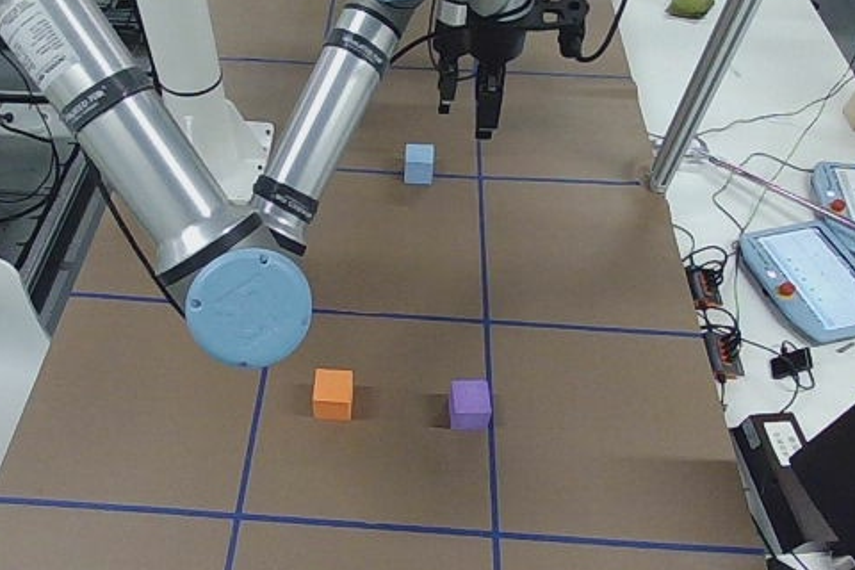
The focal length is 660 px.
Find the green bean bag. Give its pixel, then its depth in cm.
(692, 4), 201.5 cm
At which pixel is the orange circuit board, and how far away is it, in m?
(724, 348), 1.276 m
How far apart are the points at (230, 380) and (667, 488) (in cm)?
74.3
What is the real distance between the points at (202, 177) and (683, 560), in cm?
87.2
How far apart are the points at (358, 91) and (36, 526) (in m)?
0.801
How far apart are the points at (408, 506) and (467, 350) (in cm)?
31.5
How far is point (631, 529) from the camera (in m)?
1.006
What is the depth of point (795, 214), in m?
1.537
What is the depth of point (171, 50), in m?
1.198
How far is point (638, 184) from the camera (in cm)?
143.6
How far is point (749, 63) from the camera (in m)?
1.891
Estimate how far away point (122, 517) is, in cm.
101.6
